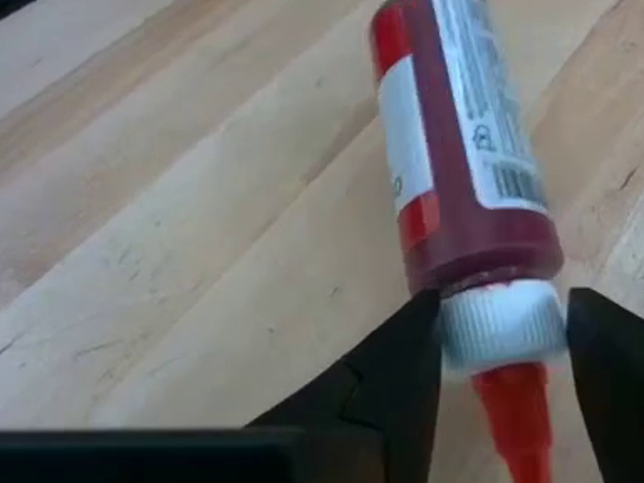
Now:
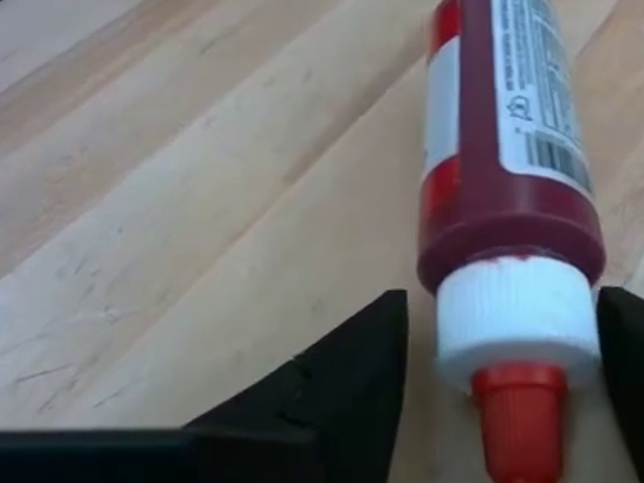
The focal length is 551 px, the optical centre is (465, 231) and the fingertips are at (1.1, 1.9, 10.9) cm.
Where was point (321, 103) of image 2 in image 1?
[334, 108]
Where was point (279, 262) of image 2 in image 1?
[301, 252]
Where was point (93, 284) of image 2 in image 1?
[137, 270]
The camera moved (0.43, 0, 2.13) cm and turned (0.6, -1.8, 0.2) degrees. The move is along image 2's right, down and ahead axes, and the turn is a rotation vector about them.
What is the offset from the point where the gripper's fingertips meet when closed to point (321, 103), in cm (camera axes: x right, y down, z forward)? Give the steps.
In image 1: (334, 108)
Lens distortion: small
With the camera's turn undone = (334, 108) rotated by (-0.6, 1.8, -0.2) degrees = (352, 115)
Disparity in x = 352 − 321 = 31 px
Pixels from centre = 352 − 465 = -113 px
Depth = (focal length × move right − pixels from centre × move ahead) / disparity = (551 × 0.43 − (-113) × 2.13) / 31 = (236.93 − (-240.69)) / 31 = 477.62 / 31 = 15.4 cm
Right of the camera = (x − centre x) × depth / focal length = (321 − 465) × 15.4 / 551 = -4.0 cm
Down from the camera = (y − centre y) × depth / focal length = (103 − 231) × 15.4 / 551 = -3.6 cm
Offset = (right, down, depth) − fingertips = (-4.0, -3.6, 15.4) − (1.1, 1.9, 10.9) = (-5.1, -5.5, 4.5) cm
Between the fingers? no
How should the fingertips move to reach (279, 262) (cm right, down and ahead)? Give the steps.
In image 1: (301, 252)
Lens distortion: small
With the camera's turn undone = (301, 252) rotated by (-0.6, 1.8, -0.2) degrees = (320, 258)
Disparity in x = 320 − 279 = 41 px
Pixels from centre = 320 − 465 = -145 px
Depth = (focal length × move right − pixels from centre × move ahead) / disparity = (551 × 0.43 − (-145) × 2.13) / 41 = (236.93 − (-308.85)) / 41 = 545.78 / 41 = 13.3 cm
Right of the camera = (x − centre x) × depth / focal length = (279 − 465) × 13.3 / 551 = -4.5 cm
Down from the camera = (y − centre y) × depth / focal length = (262 − 231) × 13.3 / 551 = 0.7 cm
Offset = (right, down, depth) − fingertips = (-4.5, 0.7, 13.3) − (1.1, 1.9, 10.9) = (-5.6, -1.2, 2.4) cm
Between the fingers? no
